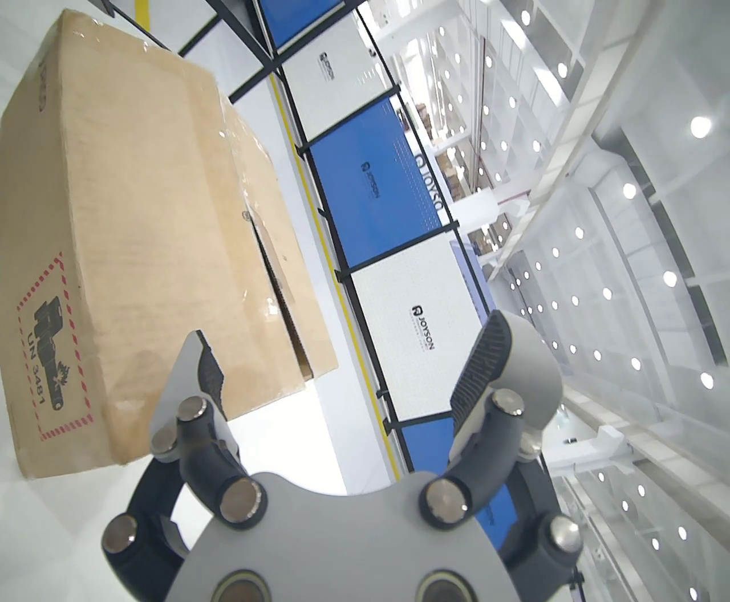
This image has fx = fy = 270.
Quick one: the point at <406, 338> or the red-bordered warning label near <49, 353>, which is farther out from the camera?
the point at <406, 338>
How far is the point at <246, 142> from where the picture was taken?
~1.0 feet
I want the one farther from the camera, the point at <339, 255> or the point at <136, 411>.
the point at <339, 255>
